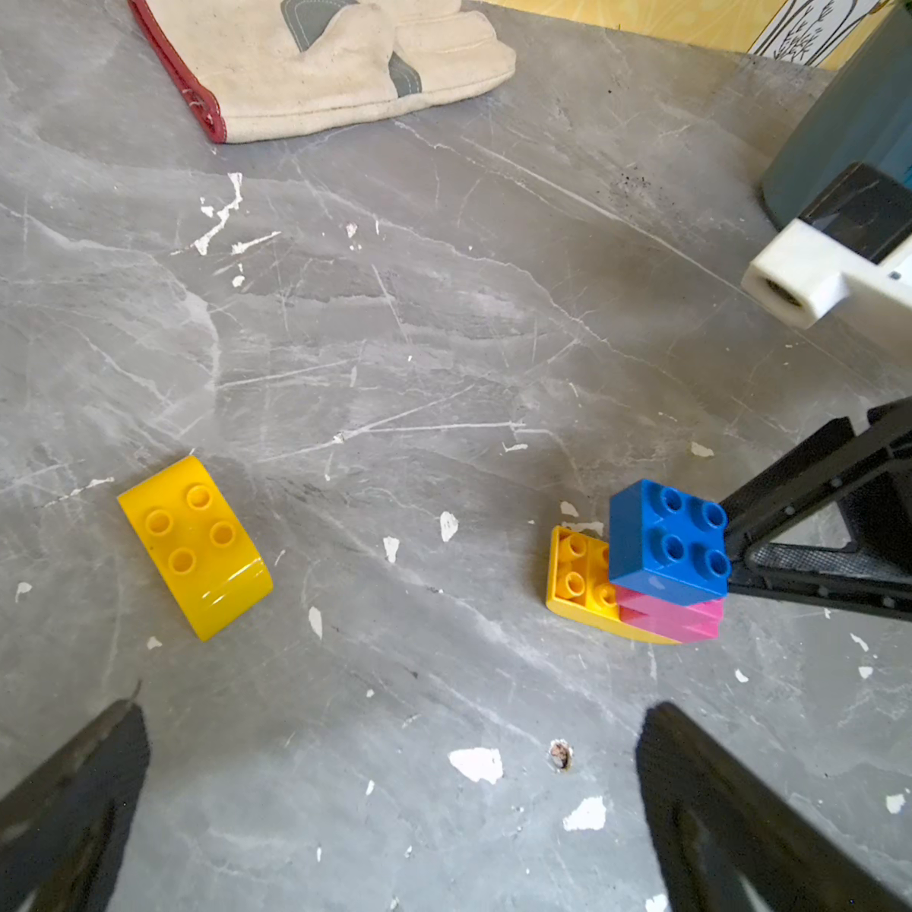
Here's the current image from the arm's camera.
the on-screen vertical direction for getting the beige glove to the blue brick near <666, 527> is down
The horizontal direction the beige glove must move in the image to reach the blue brick near <666, 527> is right.
To place the yellow oblong lego brick near <175, 508> at the blue brick near <666, 527>, the robot would have to move it horizontally to the right in the image.
